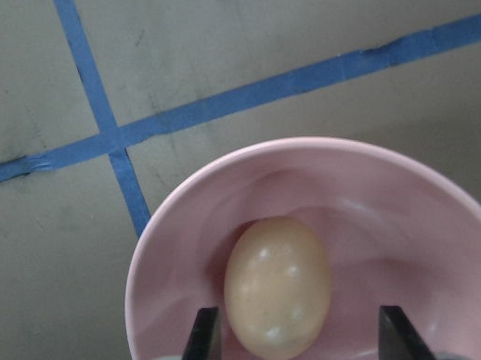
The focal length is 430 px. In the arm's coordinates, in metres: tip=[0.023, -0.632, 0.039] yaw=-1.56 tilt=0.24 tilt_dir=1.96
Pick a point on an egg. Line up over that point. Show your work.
Egg: pixel (277, 276)
Spot straight below the gripper: (298, 328)
Gap right in the image: about -0.009 m
Gap up in the image: about 0.019 m
Image right, in the arm's axes = (cos(yaw), sin(yaw)) = (cos(-1.56), sin(-1.56)) = (0.011, -1.000)
Image up, in the arm's axes = (-sin(yaw), cos(yaw)) = (1.000, 0.011)
Move = gap right * image right + gap up * image up = -0.009 * (0.011, -1.000) + 0.019 * (1.000, 0.011) = (0.019, 0.009) m
Goal = tip + move = (0.023, -0.632) + (0.019, 0.009) = (0.042, -0.623) m
Length of the move = sqrt(0.019^2 + 0.009^2) = 0.021 m
Lined up before moving (within 0.02 m)? 0.021 >= 0.02, so no
